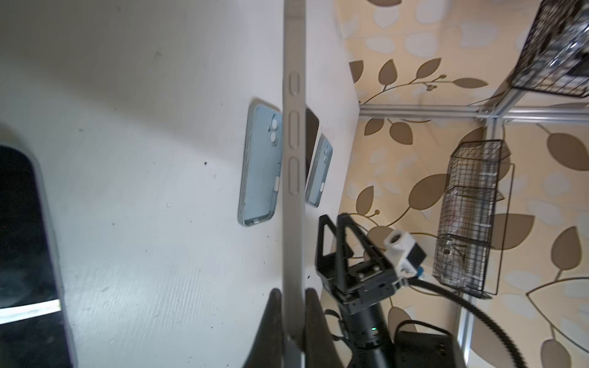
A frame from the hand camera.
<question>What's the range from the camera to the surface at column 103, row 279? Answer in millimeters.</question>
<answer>approximately 148 millimeters</answer>
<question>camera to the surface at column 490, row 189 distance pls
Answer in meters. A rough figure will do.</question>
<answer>approximately 0.59 meters</answer>
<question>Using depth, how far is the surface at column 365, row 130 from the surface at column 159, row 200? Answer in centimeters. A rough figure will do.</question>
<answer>approximately 79 centimeters</answer>
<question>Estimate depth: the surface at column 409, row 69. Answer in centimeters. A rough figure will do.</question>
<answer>approximately 58 centimeters</answer>
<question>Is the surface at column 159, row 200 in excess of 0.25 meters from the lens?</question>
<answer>nope</answer>
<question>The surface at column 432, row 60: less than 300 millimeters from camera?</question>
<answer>nope</answer>
